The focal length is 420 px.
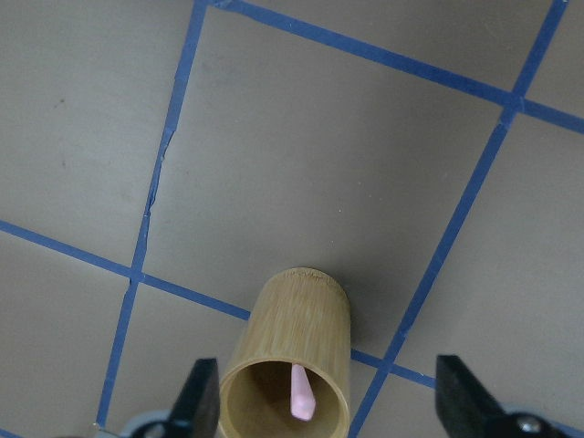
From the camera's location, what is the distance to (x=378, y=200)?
334mm

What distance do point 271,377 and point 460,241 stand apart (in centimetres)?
18.1

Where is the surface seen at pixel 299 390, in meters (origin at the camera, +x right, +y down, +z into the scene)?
(0.004, 0.104, 0.257)

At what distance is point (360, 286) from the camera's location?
1.169 ft

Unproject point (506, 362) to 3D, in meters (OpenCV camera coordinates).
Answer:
(0.181, 0.122, 0.359)

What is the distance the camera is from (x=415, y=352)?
367mm

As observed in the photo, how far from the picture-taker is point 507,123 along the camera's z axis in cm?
30.5

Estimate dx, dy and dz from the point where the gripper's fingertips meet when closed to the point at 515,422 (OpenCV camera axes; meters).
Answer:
(0.043, -0.007, -0.055)

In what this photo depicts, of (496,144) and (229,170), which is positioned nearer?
(496,144)

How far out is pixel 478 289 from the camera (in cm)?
34.4

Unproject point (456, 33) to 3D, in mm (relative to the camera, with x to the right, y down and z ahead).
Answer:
(113, -129, 293)

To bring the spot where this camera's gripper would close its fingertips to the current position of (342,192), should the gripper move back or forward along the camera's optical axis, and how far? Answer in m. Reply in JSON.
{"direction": "forward", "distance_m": 0.175}

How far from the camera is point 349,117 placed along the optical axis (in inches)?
12.54

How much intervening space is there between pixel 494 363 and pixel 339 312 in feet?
0.499

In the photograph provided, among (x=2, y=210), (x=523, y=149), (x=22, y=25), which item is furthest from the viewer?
(x=2, y=210)

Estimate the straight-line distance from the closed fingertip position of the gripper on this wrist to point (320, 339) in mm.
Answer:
105

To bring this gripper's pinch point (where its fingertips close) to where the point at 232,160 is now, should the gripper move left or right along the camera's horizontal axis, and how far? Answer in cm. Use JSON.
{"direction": "left", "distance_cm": 6.1}

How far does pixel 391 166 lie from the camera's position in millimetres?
325

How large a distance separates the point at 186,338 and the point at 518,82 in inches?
13.54

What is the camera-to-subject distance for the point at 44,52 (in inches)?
13.17

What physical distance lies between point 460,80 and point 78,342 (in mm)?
410

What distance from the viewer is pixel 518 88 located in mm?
298

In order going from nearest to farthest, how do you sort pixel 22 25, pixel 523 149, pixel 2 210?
1. pixel 523 149
2. pixel 22 25
3. pixel 2 210

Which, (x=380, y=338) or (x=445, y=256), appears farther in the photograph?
(x=380, y=338)

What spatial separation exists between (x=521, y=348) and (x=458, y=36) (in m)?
0.253

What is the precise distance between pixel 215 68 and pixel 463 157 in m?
0.197
